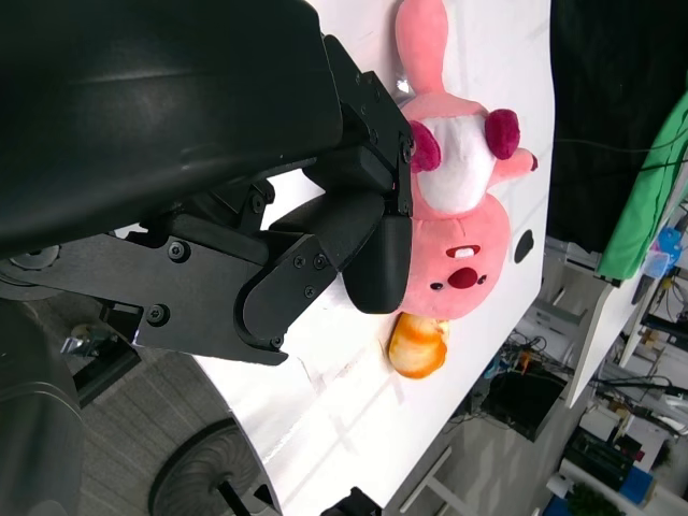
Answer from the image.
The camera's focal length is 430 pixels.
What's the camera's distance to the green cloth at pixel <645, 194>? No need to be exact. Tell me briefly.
The green cloth at pixel <645, 194> sits 88 centimetres from the camera.
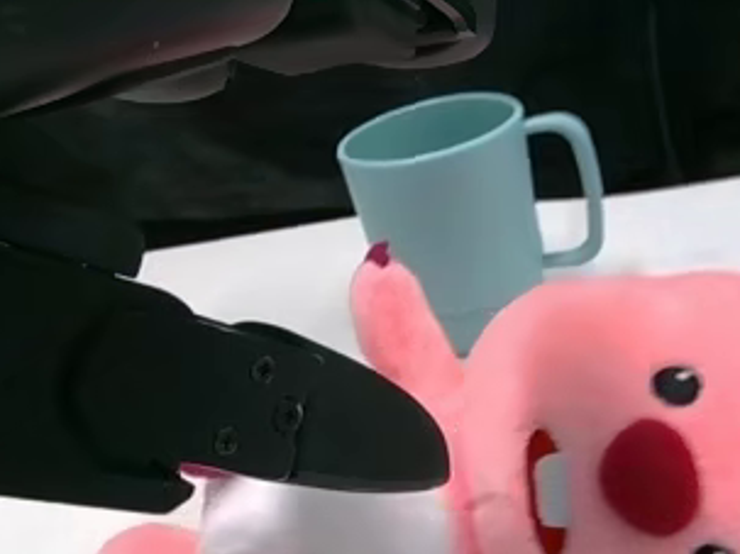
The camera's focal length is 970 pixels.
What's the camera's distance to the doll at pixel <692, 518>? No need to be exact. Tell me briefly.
The doll at pixel <692, 518> sits 20 centimetres from the camera.
